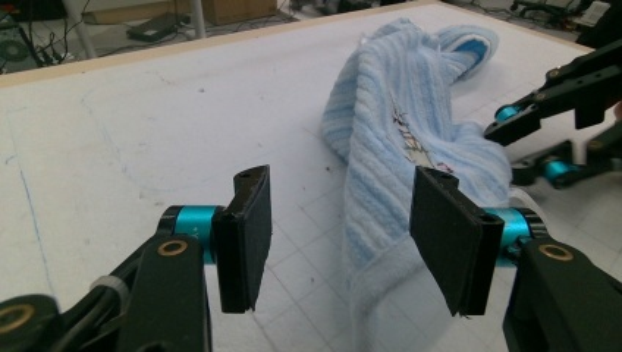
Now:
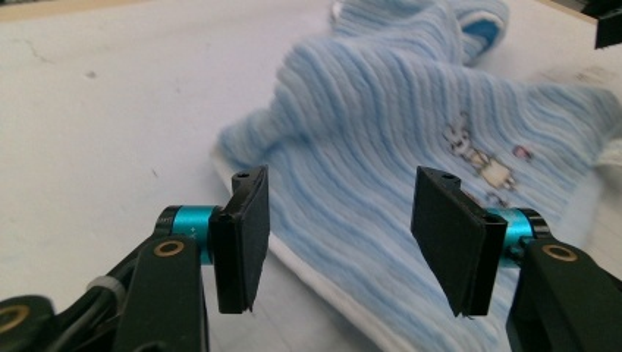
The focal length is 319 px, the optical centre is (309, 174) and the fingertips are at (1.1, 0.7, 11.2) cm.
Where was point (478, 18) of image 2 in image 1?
[470, 38]
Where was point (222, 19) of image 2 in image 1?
[280, 53]
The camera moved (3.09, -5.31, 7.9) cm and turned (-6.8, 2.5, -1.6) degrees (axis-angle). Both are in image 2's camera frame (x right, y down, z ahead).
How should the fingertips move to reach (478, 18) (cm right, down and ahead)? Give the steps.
Match in image 1: (470, 38)
Lens distortion: small, but the point shifts too little to triangulate reliably
Estimated depth ~ 24.9 cm
Right of the camera ~ 13.4 cm
Down from the camera ~ -12.4 cm
From the fingertips = (right, down, depth) - fingertips = (13.4, -12.4, 24.9) - (1.1, 0.7, 11.2) = (12.3, -13.1, 13.7) cm
Would the fingertips close on that exact spot? no
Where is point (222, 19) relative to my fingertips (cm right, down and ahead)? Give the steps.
Match in image 1: (280, 53)
Lens distortion: small
Without the rotation = (280, 53) rotated by (6.8, -2.5, 1.6) degrees = (268, 6)
Parallax in x = 268 - 222 = 46 px
Pixels from centre = 268 - 309 = -41 px
Depth = (focal length * move right - pixels from centre * move ahead) / parallax = (319 * 3.09 - (-41) * 7.9) / 46 = (985.71 - (-323.9)) / 46 = 1309.61 / 46 = 28.5 cm
Right of the camera ~ -7.9 cm
Down from the camera ~ -14.0 cm
From the fingertips = (right, down, depth) - fingertips = (-7.9, -14.0, 28.5) - (1.1, 0.7, 11.2) = (-9.0, -14.7, 17.3) cm
Would the fingertips close on that exact spot? no
